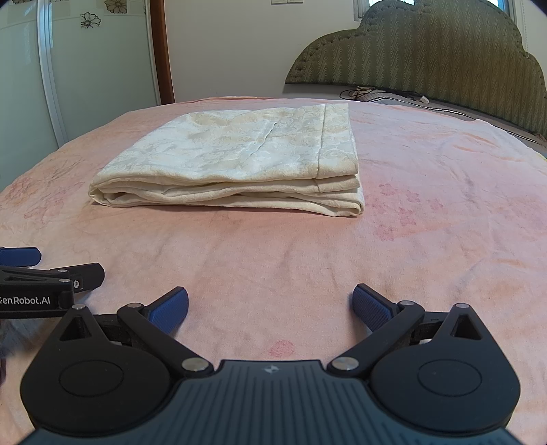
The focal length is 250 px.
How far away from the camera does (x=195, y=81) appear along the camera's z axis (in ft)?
3.916

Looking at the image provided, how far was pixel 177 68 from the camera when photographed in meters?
1.149

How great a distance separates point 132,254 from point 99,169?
235 mm

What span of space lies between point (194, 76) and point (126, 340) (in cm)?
148.9

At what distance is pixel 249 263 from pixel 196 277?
3.8cm

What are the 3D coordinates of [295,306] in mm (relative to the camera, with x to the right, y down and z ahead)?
(12, 43, 146)

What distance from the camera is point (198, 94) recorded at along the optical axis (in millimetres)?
1238

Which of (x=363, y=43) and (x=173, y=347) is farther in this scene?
(x=363, y=43)

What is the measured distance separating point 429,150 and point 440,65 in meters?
1.368

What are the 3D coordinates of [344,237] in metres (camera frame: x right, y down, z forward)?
(0.052, 0.003, 0.187)

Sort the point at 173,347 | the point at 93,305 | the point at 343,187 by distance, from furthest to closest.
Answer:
the point at 343,187, the point at 93,305, the point at 173,347

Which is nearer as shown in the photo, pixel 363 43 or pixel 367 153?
pixel 367 153

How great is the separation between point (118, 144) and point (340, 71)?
1.203 m

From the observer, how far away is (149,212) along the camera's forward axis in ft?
0.736

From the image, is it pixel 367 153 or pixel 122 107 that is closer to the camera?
pixel 367 153

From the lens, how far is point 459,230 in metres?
0.184

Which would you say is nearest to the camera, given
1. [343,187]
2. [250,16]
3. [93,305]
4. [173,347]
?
[173,347]

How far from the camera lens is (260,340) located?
0.130 m

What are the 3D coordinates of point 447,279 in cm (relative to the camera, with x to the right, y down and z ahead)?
(12.0, 3.2, 14.7)

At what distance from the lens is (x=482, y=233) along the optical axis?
0.586 ft

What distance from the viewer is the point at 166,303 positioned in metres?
0.102

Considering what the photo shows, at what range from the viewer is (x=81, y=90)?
2.414 feet

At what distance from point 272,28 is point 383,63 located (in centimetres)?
62.6
